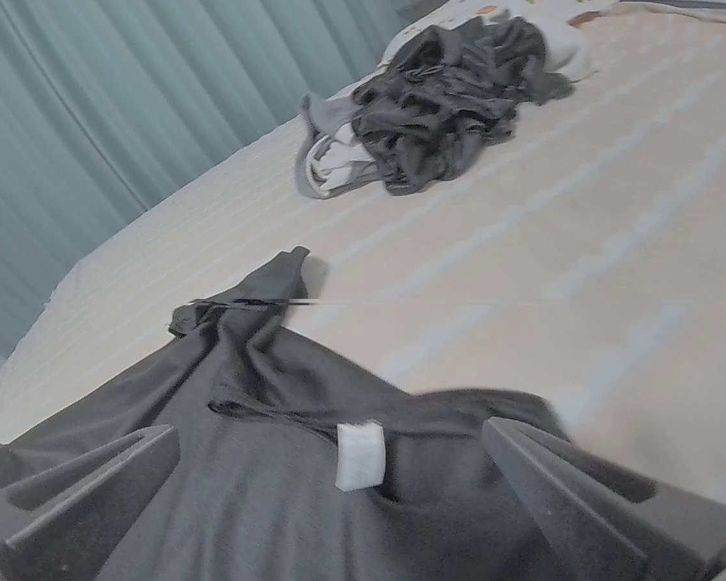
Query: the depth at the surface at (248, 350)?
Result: 0.242m.
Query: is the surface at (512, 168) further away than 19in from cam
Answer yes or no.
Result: No.
